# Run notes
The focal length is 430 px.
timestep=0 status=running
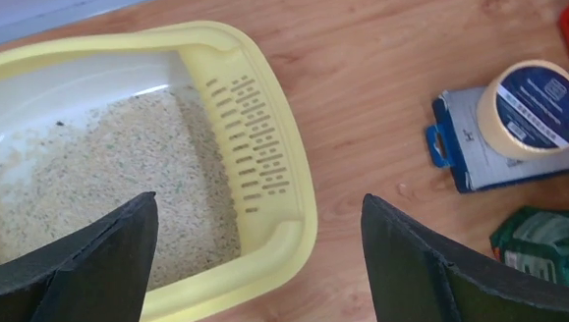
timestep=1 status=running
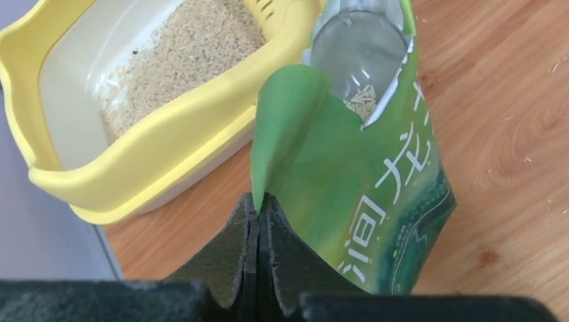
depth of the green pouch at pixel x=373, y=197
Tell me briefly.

I'd estimate 8.9 inches.

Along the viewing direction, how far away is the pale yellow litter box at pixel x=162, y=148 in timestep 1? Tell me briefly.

It's 15.3 inches away.

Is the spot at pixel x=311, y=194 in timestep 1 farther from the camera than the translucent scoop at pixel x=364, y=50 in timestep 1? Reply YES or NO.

NO

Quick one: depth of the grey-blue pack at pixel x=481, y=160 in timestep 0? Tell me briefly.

Close to 19.0 inches.

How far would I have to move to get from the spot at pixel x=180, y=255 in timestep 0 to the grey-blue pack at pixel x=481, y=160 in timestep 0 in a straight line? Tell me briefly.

Best guess: 13.7 inches.

